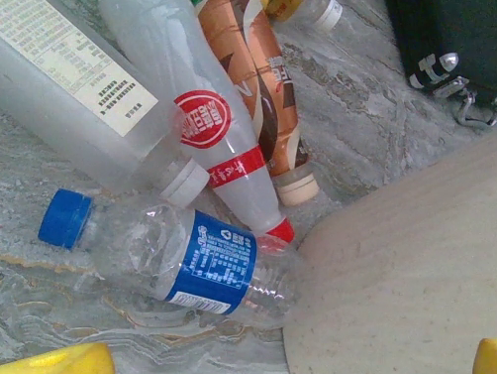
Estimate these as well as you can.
1. Give me the in-plane correction for aiming the gripper at the white label located at column 5, row 3.
13.9 cm to the left and 8.4 cm up
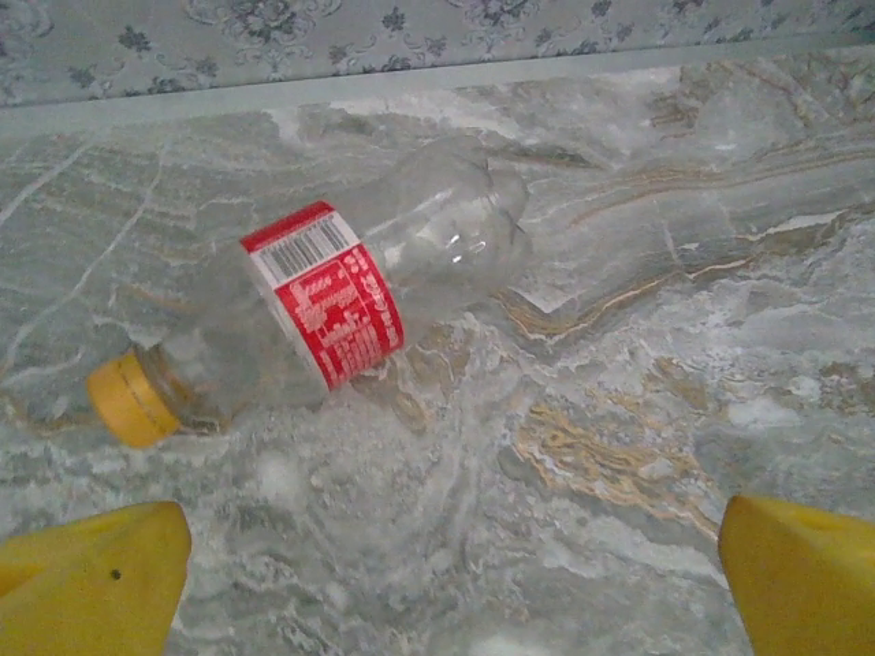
2. Give me the in-plane correction for aiming the gripper at the bottle.
3.5 cm to the left and 1.2 cm up
